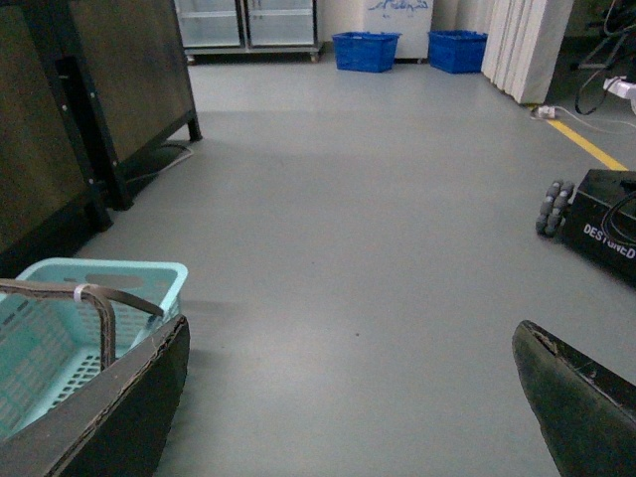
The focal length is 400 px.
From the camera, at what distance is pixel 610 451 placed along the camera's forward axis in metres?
0.07

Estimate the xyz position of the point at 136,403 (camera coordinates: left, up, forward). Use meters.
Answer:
(0.034, -0.030, 0.074)

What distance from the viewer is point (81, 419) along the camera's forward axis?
0.06m

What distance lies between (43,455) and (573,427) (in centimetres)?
9.4

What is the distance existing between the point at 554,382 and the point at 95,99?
1.25 metres

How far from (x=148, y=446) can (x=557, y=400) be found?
85 mm

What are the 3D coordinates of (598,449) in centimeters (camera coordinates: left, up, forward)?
(-5.2, -3.8, 7.3)

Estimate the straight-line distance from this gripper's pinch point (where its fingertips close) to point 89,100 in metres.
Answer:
1.20

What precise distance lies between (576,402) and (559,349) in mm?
11

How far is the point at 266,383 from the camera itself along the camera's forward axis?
689mm

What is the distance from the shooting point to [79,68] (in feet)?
3.31

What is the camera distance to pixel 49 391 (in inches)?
26.05

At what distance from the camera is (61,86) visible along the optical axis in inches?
38.09

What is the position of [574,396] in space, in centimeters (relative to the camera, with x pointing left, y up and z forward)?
(-5.1, -3.0, 7.8)

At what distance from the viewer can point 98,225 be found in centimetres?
113.1

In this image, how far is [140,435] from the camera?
0.08m

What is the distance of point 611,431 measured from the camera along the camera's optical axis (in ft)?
0.23
